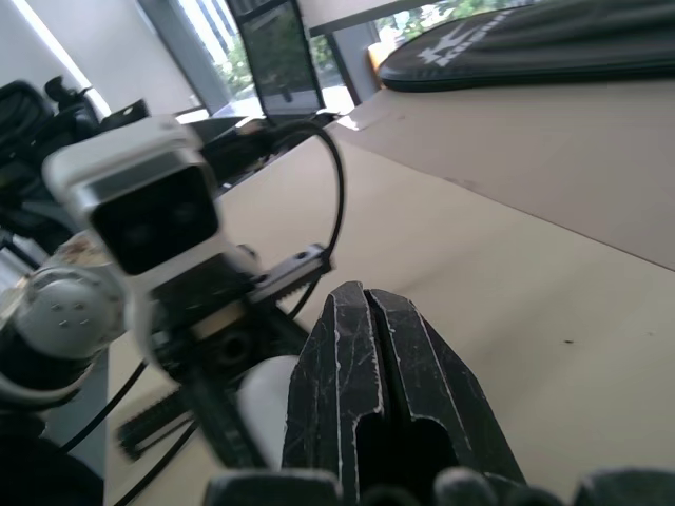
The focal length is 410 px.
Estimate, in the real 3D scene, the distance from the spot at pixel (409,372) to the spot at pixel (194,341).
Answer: Somewhere around 4.4 inches.
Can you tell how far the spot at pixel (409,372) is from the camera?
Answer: Its depth is about 2.5 inches.
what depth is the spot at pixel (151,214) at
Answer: Roughly 5.2 inches from the viewpoint.
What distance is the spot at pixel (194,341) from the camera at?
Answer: 6.1 inches, roughly.
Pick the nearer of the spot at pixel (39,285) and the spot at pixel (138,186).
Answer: The spot at pixel (138,186), by the look of it.
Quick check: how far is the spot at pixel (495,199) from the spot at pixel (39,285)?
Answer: About 13.0 inches.
